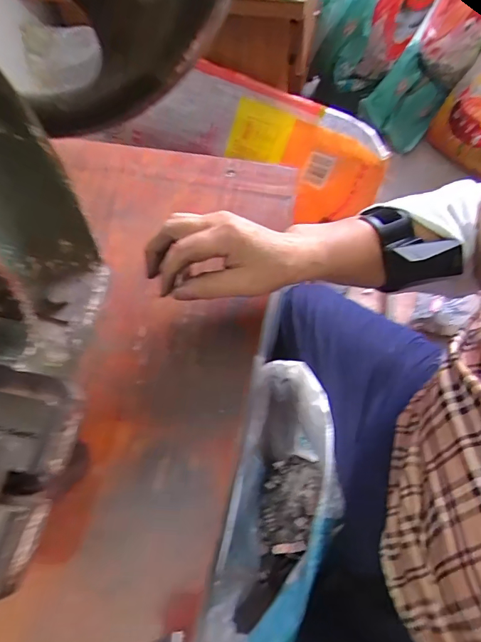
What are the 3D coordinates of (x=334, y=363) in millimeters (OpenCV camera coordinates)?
(144, 65, 640)

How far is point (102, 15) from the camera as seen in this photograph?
0.844 ft

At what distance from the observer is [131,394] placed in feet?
1.167

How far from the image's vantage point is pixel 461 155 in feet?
4.482

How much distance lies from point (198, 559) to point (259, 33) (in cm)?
76.2

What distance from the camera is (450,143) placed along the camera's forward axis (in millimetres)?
1389

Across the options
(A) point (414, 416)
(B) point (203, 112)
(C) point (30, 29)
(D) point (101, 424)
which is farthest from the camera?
(B) point (203, 112)

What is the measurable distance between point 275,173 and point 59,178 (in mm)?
230

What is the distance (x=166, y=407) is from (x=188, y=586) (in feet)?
0.425

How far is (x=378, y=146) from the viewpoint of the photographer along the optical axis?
826mm

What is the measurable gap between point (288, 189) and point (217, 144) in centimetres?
50.5

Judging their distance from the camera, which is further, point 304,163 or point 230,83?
point 304,163

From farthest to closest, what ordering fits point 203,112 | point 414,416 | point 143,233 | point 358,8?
point 358,8 → point 203,112 → point 143,233 → point 414,416

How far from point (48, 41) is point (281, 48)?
16.04 inches

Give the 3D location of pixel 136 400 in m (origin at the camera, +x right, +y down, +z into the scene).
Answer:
(-0.088, 0.067, 0.351)

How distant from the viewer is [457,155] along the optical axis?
1.379m

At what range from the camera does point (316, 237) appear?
35.4 centimetres

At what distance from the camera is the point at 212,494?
32.7cm

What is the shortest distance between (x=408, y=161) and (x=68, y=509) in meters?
1.510

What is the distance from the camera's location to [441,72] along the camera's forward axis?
143.0 centimetres

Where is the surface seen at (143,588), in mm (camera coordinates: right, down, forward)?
(-69, 190, 296)

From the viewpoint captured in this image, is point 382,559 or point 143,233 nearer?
point 382,559

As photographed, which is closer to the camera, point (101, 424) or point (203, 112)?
point (101, 424)
